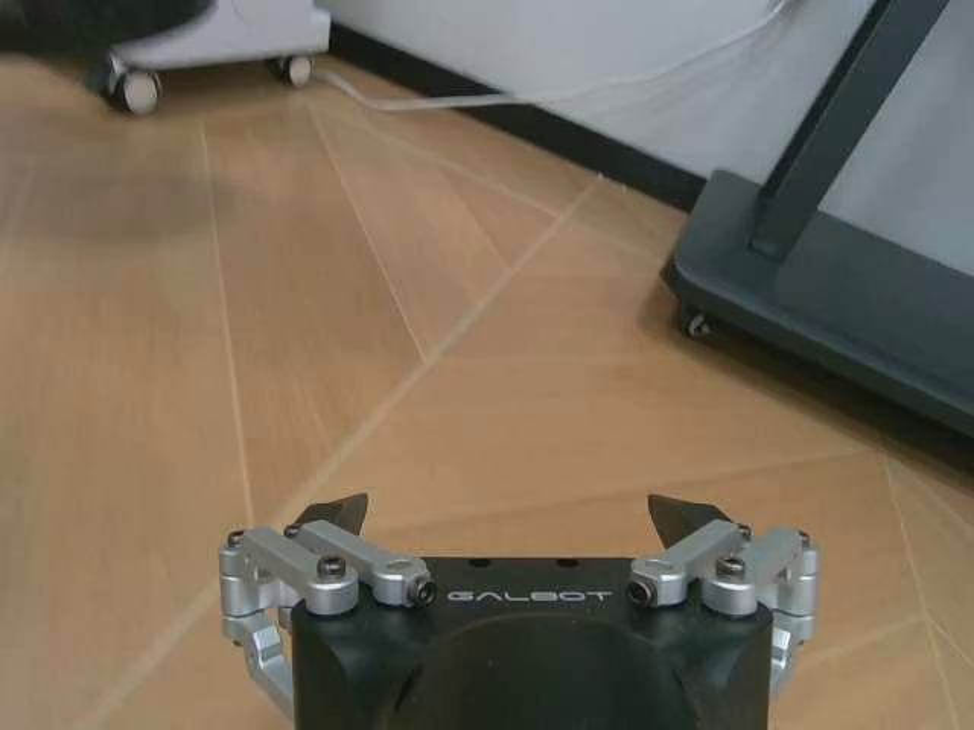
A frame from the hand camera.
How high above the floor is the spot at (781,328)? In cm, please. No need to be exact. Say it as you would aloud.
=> Seven centimetres
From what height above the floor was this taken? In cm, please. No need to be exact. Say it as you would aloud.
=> Twenty-eight centimetres
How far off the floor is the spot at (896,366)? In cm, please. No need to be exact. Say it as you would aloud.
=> Eight centimetres
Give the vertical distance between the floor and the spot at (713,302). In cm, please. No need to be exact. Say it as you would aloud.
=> Seven centimetres
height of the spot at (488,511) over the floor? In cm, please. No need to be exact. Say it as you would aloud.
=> Zero centimetres
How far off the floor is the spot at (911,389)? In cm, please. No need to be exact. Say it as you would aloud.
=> Seven centimetres
